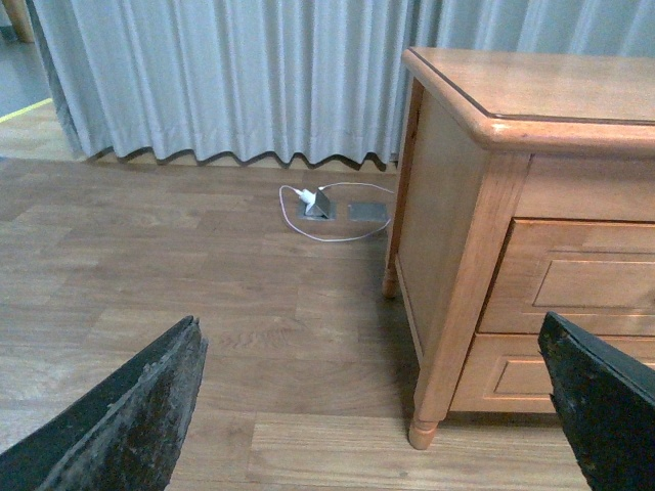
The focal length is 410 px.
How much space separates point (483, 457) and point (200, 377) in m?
0.654

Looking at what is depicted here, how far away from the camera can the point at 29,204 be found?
1.216 metres

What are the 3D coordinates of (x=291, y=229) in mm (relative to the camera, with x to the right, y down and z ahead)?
(-102, -62, 1165)

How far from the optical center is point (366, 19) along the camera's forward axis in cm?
124.6

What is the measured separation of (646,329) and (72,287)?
105.9 centimetres

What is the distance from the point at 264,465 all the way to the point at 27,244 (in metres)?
0.884

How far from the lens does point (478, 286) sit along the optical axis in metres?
0.428

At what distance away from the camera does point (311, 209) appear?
1.245 m

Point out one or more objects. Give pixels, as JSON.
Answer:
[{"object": "white cable", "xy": [307, 196]}]

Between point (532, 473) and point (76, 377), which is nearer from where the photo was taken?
point (532, 473)

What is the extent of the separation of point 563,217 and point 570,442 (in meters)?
0.345

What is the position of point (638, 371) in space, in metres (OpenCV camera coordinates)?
(0.058, 0.023, 0.076)

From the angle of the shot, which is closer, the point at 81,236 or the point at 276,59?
the point at 81,236

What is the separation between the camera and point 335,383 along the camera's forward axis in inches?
29.08

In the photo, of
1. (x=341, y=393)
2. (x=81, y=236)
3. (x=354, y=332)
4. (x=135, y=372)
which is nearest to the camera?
(x=135, y=372)

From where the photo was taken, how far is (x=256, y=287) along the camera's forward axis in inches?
37.60

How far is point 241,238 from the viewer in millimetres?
1114

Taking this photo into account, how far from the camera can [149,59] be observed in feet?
4.309
